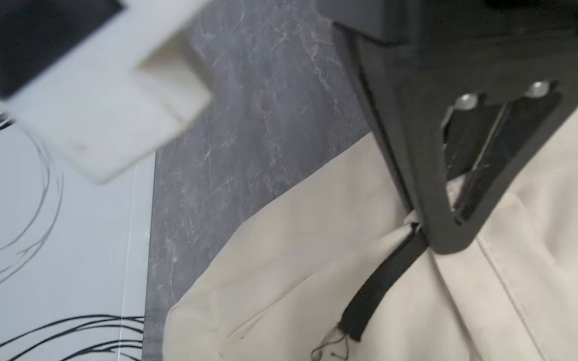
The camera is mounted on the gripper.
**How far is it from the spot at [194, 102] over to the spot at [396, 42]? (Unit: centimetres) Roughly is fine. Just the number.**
4

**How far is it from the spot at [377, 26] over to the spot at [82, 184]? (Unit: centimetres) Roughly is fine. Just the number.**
48

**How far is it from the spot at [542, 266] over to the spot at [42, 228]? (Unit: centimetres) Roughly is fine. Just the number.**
49

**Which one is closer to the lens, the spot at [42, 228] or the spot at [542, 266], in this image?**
spot at [542, 266]

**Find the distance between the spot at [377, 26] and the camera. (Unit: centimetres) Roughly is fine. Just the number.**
7

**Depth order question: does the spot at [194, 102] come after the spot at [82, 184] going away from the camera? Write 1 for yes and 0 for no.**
0

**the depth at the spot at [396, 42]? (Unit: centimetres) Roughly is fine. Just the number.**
7

